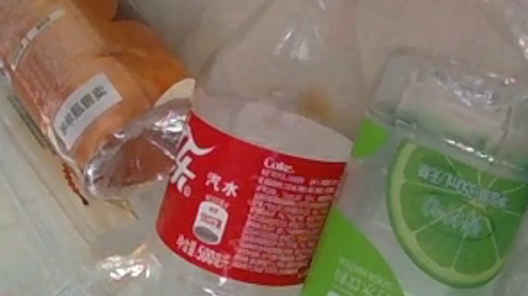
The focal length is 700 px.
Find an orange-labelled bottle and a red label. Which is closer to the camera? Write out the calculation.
Orange-labelled bottle: pixel (93, 72), depth: about 24.6 cm
Red label: pixel (243, 211), depth: about 22.3 cm
Compare the depths: 22.3 < 24.6
Closer to the camera: red label
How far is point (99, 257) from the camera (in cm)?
27.7
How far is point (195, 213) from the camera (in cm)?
22.8
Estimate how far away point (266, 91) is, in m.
0.229
